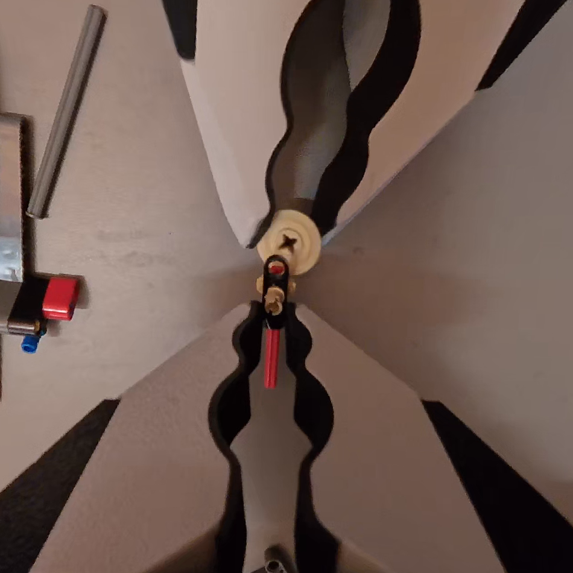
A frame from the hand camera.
Of point (x=233, y=294) and point (x=204, y=12), which lies nearer to the camera? Reply in plain English. Comparing point (x=233, y=294) with point (x=204, y=12), the nearer to the camera is point (x=204, y=12).
Tell me the distance from the camera to point (x=129, y=547). Give it in millimeters. Reply in plain English. Point (x=129, y=547) sits 63 millimetres from the camera.
what is distance of point (x=301, y=483) to the camera
Give it in millimeters. Reply in plain English. The distance between the lens and point (x=301, y=483) is 76 millimetres.
